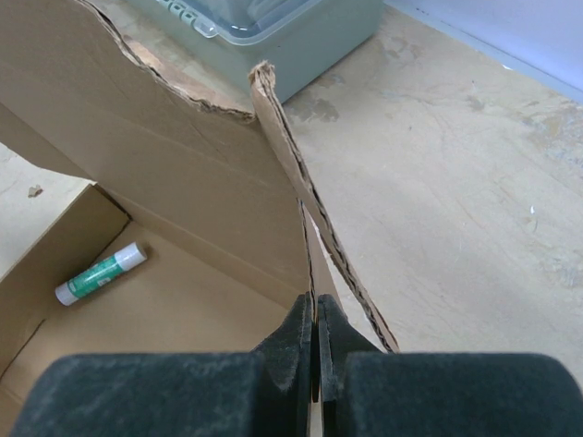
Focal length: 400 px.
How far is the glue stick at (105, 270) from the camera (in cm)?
34.5
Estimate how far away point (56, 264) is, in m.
0.355
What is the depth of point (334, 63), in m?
0.475
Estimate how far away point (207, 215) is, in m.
0.220
